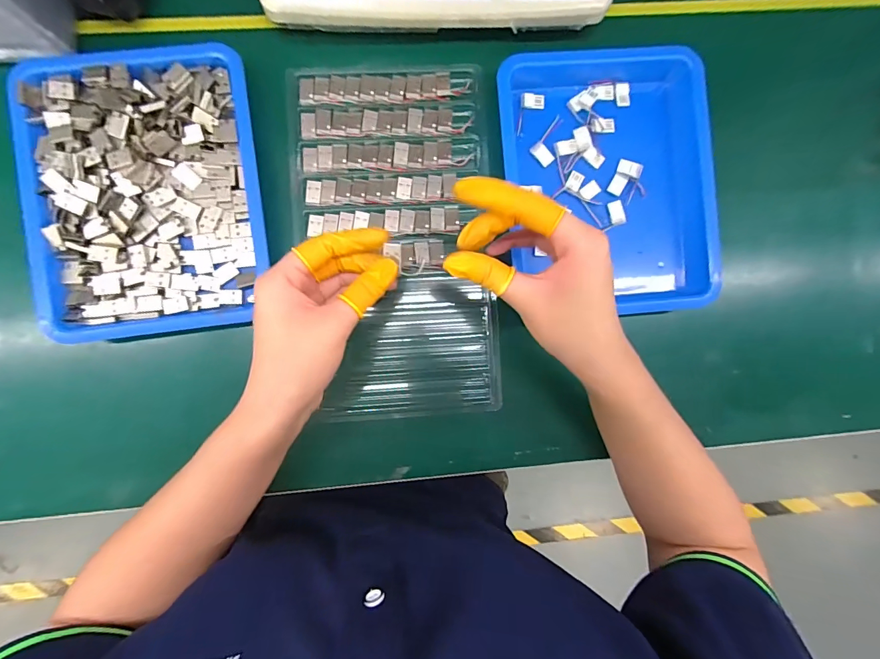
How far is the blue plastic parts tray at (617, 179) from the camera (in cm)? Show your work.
Endpoints: (620, 48), (620, 315)
Real span ≈ 22.4 cm
Apparent span = 315 - 48 = 267 px
Focal length ≈ 400 px
Distance = focal length · real span / apparent span = 400 · 22.4 / 267 = 33.6 cm
